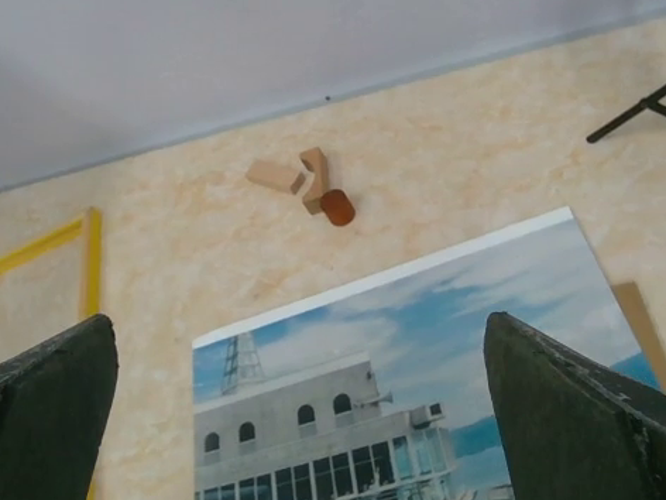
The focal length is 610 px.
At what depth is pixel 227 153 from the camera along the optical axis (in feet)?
2.60

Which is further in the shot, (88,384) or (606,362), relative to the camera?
(606,362)

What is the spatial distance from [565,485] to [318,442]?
44.8 cm

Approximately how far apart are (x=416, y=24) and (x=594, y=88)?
208 millimetres

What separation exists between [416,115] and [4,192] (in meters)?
0.68

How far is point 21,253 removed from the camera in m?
0.84

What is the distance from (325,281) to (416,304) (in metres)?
0.10

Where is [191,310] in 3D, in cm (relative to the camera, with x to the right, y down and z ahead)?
(-15.7, 6.6, 67.2)

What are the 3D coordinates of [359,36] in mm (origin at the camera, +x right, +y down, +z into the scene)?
(30, -251, 712)

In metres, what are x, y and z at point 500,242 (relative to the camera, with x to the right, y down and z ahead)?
(0.154, -0.007, 0.568)

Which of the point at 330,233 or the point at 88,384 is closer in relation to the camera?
the point at 88,384

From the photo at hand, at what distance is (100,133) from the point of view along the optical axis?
874 millimetres

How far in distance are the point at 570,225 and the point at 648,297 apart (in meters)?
0.09

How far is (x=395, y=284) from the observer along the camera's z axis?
587 mm

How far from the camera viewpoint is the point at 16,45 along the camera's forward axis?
0.75 m

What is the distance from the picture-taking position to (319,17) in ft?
2.28

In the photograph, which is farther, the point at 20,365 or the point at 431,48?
the point at 431,48

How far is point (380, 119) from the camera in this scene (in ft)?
2.35

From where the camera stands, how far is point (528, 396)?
0.12 meters

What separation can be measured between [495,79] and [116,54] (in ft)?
1.52

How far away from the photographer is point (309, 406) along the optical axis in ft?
1.81

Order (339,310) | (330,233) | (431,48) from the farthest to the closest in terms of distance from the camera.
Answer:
(431,48) → (330,233) → (339,310)

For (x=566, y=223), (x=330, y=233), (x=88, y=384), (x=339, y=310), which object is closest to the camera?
(x=88, y=384)
